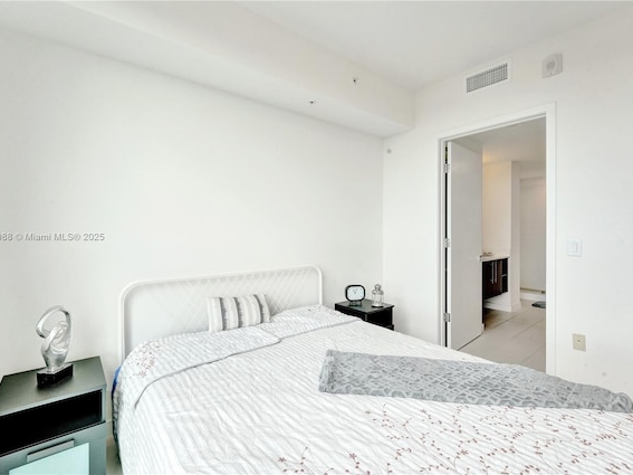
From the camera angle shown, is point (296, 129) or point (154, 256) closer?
point (154, 256)

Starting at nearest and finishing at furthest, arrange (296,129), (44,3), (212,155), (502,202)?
1. (44,3)
2. (212,155)
3. (296,129)
4. (502,202)

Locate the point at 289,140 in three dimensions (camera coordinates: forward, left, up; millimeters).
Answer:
(2808, 241, 871)

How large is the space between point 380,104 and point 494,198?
3449mm

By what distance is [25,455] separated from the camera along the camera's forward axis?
4.40ft

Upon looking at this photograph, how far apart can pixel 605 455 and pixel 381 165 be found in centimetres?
305

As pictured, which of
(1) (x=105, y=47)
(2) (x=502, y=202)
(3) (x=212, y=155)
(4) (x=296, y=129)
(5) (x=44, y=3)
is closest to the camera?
(5) (x=44, y=3)

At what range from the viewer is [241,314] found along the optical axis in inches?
89.2

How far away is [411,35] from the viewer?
92.8 inches

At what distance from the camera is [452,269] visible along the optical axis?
3263mm

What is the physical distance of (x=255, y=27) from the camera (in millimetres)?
2105

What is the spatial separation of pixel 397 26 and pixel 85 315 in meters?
2.83

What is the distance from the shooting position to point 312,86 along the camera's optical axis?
2.41 m

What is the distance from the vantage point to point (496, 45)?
2491 mm

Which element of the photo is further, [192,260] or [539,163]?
[539,163]

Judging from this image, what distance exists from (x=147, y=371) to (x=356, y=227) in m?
2.34

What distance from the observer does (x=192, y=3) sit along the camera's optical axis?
6.05 feet

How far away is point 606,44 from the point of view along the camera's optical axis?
2.12 metres

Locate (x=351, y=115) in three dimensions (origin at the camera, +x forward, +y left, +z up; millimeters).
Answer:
(2904, -320, 1130)

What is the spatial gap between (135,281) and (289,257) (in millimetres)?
1220

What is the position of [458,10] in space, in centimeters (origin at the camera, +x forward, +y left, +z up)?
(209, -95, 152)

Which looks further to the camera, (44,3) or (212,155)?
(212,155)

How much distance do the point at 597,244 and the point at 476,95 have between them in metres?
1.58
